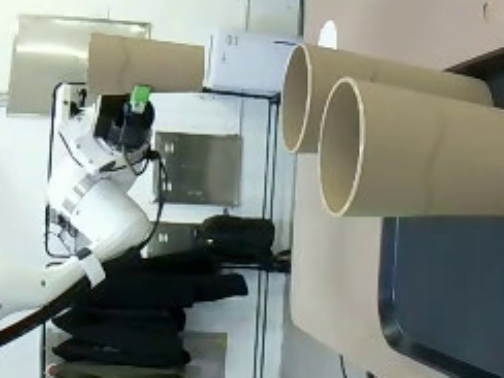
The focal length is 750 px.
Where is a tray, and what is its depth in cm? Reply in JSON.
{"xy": [478, 292], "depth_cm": 60.3}
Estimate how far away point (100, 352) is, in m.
3.917
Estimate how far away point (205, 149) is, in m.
4.267
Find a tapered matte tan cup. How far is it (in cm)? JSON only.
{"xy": [403, 151], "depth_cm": 42.0}
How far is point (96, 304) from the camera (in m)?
3.870
